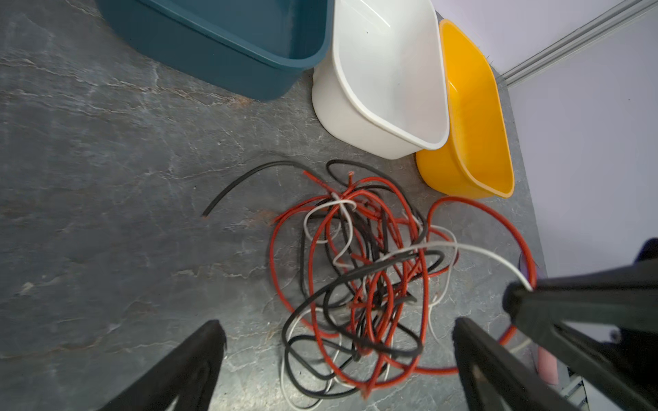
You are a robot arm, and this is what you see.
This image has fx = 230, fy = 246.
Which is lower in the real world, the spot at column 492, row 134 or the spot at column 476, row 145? the spot at column 476, row 145
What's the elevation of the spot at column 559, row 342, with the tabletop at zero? 15.3 cm
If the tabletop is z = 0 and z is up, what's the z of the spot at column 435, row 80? 5.8 cm
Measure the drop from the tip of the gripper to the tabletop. 10.7 cm
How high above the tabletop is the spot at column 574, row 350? 15.7 cm
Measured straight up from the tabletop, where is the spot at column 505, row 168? 5.8 cm
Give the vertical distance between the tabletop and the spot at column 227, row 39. 6.6 cm
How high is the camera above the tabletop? 19.4 cm
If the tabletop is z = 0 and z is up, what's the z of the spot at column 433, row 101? 5.3 cm
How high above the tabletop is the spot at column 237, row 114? 0.0 cm
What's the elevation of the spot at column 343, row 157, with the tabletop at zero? 0.0 cm
